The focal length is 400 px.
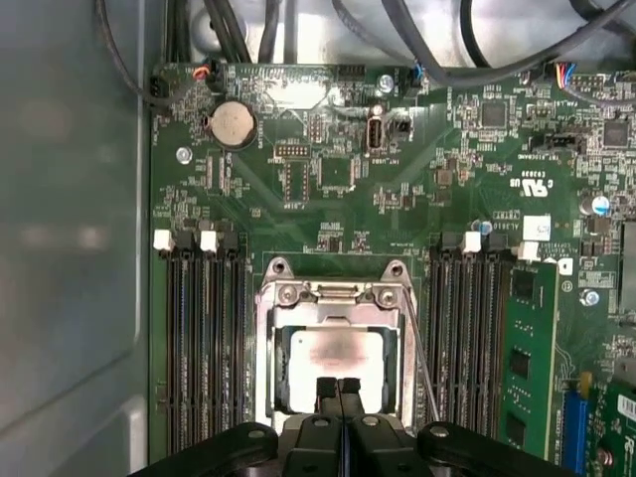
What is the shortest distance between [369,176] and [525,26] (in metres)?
0.112

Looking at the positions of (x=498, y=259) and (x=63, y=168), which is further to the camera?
(x=498, y=259)

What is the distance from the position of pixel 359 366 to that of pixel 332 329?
0.021 metres

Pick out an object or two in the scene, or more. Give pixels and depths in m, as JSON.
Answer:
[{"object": "cpu", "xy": [333, 354], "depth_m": 0.181}, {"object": "cover", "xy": [335, 296], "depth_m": 0.182}, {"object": "green board", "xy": [328, 190], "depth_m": 0.187}]

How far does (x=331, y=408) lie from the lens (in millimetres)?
130

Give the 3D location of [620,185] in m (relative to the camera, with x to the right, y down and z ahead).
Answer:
(0.145, -0.027, 0.185)

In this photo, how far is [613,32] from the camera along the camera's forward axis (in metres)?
0.180

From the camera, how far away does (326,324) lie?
0.181 m

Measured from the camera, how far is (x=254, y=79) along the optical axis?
0.186 metres

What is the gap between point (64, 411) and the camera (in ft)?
0.431

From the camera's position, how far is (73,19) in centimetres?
13.1

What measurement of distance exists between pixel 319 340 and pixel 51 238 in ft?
0.370

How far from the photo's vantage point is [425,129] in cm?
18.6

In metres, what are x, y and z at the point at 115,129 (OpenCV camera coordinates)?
(-0.082, -0.046, 0.160)

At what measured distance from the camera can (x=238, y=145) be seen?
0.182 meters

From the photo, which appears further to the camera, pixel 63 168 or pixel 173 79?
pixel 173 79

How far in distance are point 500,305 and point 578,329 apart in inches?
1.69
